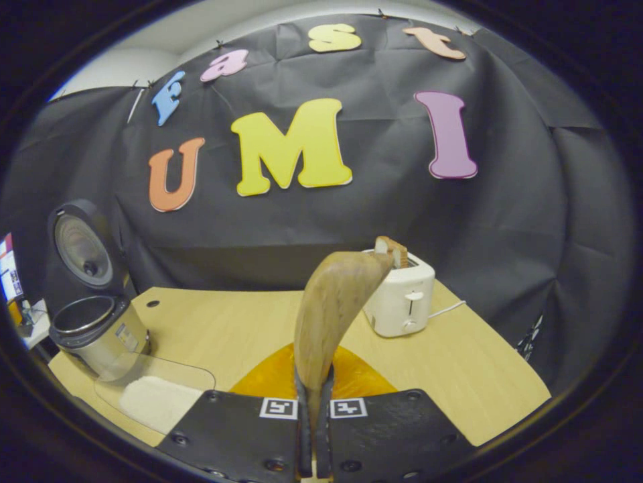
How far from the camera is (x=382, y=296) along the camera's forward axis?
1.249ft

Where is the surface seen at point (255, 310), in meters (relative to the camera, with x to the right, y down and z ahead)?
(-0.184, 0.215, 0.570)

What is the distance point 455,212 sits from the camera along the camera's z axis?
1.744 feet

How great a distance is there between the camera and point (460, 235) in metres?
0.548

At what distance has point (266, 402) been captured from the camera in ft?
0.197

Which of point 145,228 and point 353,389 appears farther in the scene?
point 145,228

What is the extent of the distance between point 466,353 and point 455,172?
49.4 centimetres

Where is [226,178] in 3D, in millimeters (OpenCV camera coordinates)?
(-305, -239, 648)

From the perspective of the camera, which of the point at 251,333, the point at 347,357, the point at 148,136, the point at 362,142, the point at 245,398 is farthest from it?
the point at 148,136

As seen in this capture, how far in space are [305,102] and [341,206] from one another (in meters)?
0.384

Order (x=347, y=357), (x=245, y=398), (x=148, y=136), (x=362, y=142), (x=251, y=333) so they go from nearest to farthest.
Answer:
(x=245, y=398) < (x=347, y=357) < (x=251, y=333) < (x=362, y=142) < (x=148, y=136)

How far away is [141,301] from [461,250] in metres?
1.172

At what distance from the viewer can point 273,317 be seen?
1.730 ft

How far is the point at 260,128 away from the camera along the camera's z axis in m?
0.589

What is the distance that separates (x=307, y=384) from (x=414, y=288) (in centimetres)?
32.7

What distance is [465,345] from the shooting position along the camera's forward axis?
326 millimetres

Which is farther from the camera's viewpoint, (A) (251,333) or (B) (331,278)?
(A) (251,333)

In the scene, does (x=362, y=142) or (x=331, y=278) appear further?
(x=362, y=142)

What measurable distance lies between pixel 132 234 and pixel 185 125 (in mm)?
638

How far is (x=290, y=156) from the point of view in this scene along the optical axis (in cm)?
58.9

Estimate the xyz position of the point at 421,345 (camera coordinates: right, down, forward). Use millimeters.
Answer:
(205, 226, 361)

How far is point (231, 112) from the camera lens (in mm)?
597

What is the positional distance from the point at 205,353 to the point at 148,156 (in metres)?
0.957
